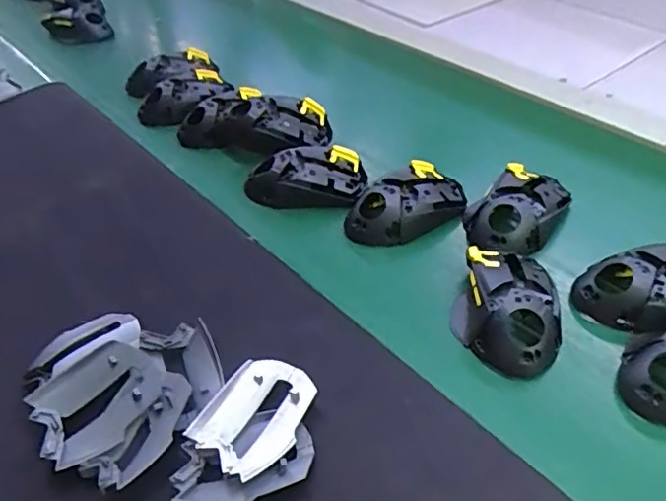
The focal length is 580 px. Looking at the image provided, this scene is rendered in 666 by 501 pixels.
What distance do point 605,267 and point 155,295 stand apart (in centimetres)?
35.1

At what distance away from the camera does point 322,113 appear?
636 mm

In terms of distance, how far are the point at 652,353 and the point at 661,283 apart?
67 millimetres

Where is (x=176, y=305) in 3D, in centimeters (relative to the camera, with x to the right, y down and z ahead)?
(-12.1, 4.2, 44.6)

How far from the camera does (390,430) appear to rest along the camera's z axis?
36.2 cm

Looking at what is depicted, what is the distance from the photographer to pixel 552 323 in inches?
15.94

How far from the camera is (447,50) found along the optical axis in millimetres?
1053

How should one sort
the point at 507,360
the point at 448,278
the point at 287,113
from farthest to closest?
the point at 287,113 → the point at 448,278 → the point at 507,360

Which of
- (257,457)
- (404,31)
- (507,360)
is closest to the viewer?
(257,457)

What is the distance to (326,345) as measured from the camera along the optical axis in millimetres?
407

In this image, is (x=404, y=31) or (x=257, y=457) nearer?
(x=257, y=457)

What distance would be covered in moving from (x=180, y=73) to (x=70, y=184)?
225 millimetres

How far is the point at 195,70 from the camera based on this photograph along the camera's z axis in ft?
2.41

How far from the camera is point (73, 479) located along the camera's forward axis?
0.35 meters

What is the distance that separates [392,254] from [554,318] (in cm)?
15.2

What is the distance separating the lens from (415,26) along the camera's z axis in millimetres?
995

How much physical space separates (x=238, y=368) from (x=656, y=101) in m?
0.60

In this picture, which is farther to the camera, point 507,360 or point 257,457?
point 507,360

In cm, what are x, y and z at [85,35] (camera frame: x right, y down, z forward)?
(-37.1, -32.2, 86.3)

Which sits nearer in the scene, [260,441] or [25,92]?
[260,441]

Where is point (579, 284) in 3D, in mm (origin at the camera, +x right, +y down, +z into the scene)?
(192, 26, 448)

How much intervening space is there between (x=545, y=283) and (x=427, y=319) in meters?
0.09

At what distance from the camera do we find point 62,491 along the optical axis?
1.157 ft
